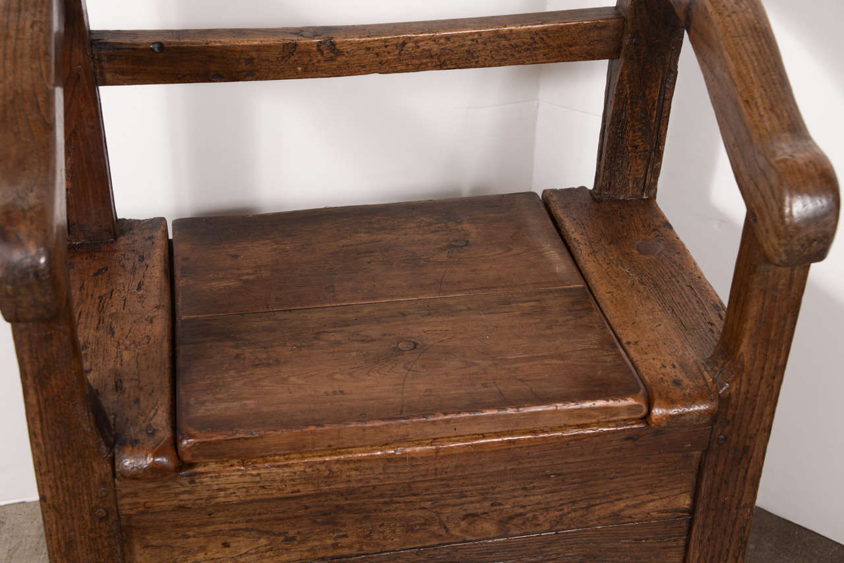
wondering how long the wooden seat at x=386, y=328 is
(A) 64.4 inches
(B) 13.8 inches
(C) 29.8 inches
B
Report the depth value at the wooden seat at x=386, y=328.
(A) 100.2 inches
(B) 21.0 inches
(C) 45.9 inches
C
